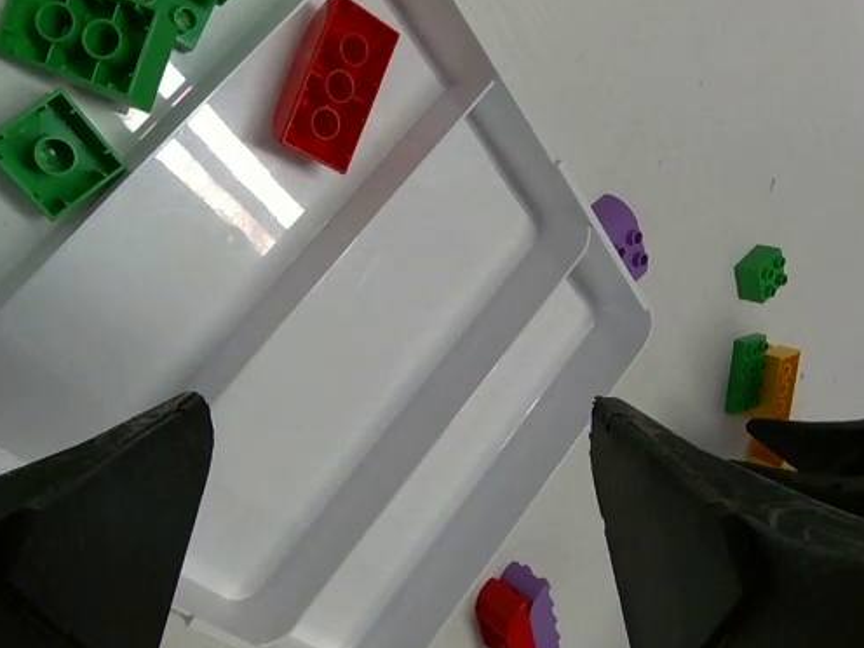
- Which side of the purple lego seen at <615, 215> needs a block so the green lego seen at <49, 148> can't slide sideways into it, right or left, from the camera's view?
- Left
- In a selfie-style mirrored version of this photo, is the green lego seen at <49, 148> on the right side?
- Yes
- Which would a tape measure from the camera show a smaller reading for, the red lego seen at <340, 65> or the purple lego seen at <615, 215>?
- The red lego
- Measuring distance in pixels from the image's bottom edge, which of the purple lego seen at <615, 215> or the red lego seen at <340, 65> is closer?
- The purple lego
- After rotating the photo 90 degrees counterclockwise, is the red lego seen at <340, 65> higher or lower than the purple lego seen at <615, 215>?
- Lower
